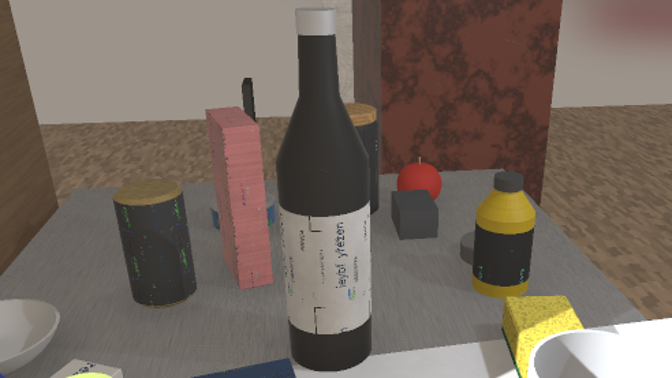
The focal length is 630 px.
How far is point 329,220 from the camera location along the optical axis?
0.505 metres

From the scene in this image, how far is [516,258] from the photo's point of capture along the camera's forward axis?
646 millimetres

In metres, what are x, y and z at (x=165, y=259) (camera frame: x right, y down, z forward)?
(-0.170, 0.073, 0.656)

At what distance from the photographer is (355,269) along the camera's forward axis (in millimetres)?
530

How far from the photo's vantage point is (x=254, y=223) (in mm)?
684

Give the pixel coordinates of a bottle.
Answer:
(324, 210)

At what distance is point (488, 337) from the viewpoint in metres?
0.594

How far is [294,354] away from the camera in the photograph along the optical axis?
572 millimetres

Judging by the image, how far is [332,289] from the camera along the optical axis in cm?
52.7

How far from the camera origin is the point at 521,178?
0.639 meters
